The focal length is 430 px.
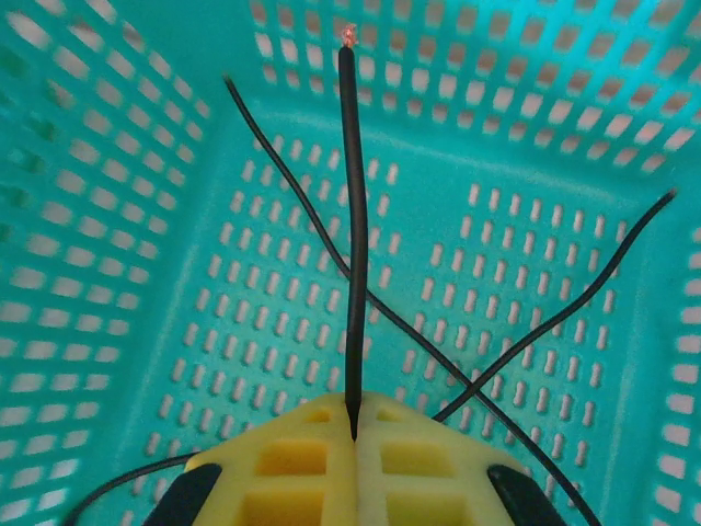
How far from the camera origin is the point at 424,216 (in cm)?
18.1

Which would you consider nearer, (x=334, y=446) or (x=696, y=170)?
(x=334, y=446)

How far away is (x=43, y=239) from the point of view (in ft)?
0.421

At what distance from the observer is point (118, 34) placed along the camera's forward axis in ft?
0.439

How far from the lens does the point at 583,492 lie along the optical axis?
0.514 ft

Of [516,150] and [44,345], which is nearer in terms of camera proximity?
[44,345]

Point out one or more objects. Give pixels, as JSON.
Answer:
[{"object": "black cable", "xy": [353, 219]}]

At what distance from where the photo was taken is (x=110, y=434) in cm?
16.5

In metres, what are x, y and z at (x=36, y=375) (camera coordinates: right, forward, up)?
(-0.100, 0.136, -0.036)

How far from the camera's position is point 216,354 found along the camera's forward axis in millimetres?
175

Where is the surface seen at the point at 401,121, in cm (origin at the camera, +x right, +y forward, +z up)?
(2.2, 18.2, 6.0)

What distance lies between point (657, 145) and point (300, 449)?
6.51 inches

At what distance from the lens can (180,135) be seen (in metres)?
0.169

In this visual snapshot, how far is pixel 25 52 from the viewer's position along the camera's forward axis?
11.2cm

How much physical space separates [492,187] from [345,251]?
68 mm

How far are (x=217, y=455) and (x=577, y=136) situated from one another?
0.165 metres

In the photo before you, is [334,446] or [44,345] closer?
[334,446]

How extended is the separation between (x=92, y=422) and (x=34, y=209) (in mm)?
84
